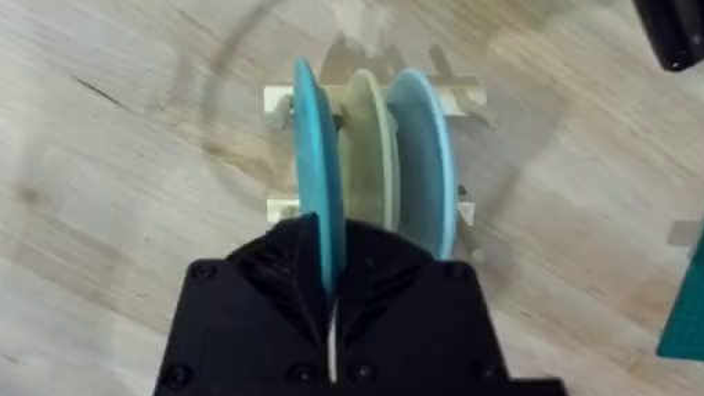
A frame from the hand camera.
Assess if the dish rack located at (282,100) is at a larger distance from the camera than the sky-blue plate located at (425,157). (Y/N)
Y.
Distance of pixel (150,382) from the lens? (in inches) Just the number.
14.3
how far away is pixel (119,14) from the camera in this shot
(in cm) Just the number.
27.9
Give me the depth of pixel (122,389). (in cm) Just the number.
36.4
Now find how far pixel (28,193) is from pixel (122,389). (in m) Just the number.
0.158
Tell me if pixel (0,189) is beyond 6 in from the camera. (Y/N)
Y.
